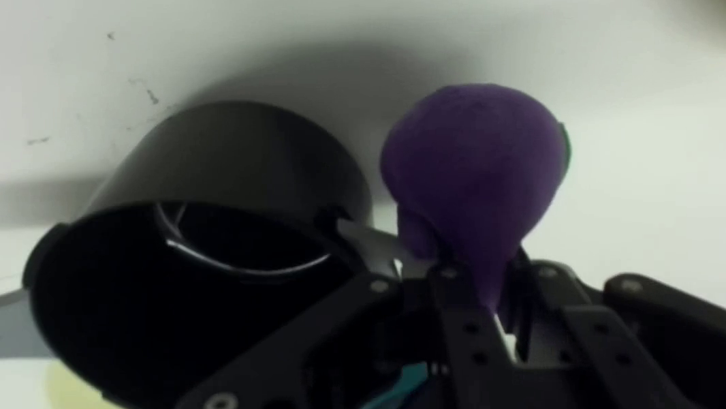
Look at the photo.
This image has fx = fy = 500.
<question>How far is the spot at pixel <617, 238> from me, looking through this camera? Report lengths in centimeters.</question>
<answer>Roughly 25.5 cm.</answer>
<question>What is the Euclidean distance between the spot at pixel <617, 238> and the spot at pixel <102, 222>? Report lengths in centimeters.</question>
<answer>roughly 24.0 cm</answer>
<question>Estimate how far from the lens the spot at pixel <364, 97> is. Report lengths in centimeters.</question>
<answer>Maybe 21.4 cm.</answer>
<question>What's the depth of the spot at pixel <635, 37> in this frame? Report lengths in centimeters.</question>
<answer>Somewhere near 20.2 cm.</answer>
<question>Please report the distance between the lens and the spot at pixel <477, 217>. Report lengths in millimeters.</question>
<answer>That's 145 mm.</answer>
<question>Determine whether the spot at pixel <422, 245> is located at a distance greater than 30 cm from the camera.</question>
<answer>no</answer>
